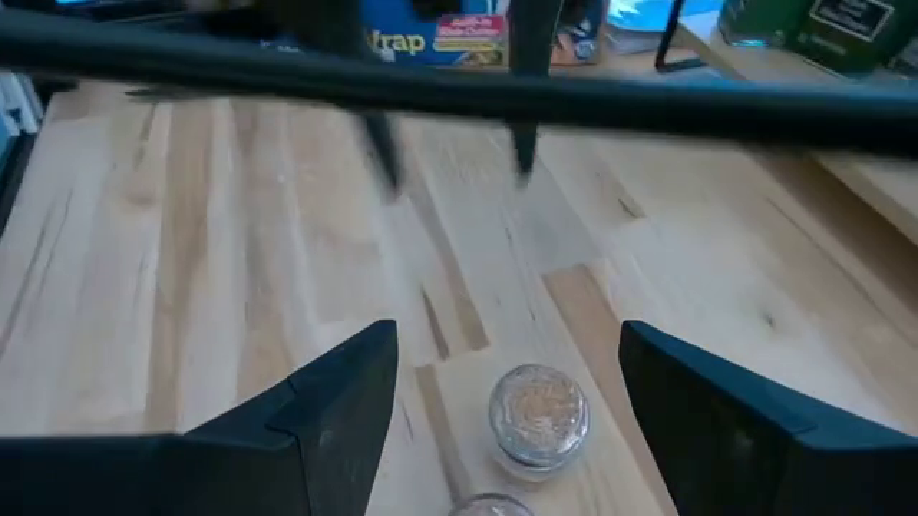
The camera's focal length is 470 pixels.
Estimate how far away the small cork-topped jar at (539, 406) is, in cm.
21.4
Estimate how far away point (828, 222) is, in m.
0.31
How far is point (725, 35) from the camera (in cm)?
35.3
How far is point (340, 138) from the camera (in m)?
0.36
